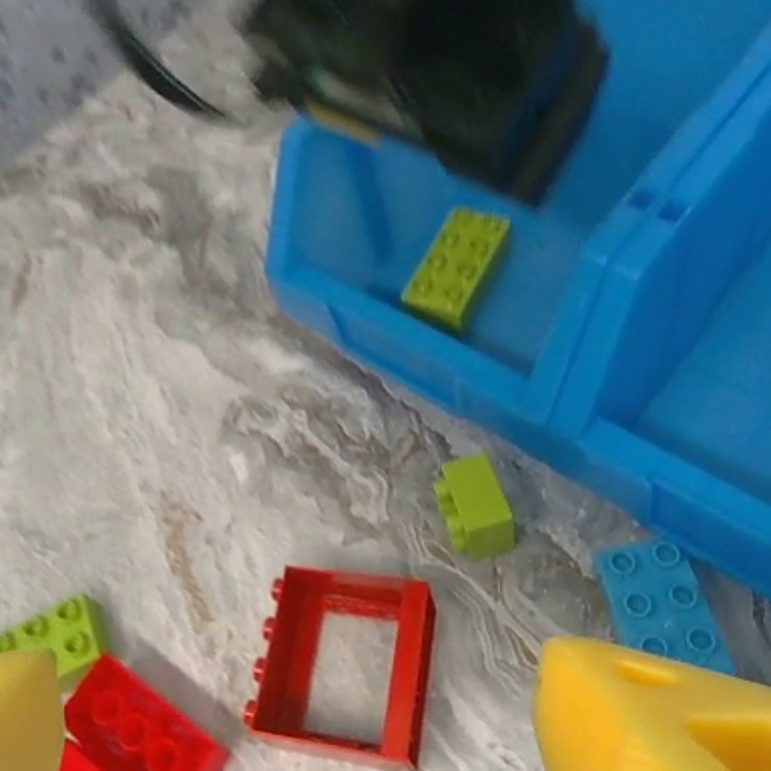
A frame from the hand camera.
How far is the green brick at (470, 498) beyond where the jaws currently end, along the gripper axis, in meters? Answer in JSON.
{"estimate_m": 0.190}
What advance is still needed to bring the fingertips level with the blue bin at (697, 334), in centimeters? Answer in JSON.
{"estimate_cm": 25.7}
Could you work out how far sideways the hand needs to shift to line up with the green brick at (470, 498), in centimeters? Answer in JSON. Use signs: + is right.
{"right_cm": 7.2}
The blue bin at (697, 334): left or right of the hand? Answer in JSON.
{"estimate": "right"}
